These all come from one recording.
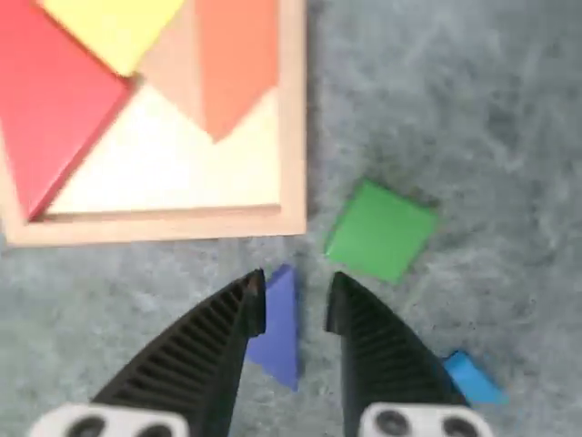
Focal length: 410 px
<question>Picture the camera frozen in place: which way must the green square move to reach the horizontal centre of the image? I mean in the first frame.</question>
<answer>left</answer>
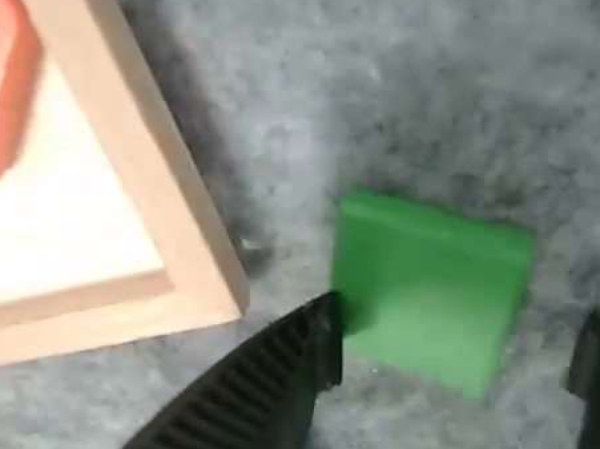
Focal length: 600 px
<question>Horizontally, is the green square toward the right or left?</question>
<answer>right</answer>
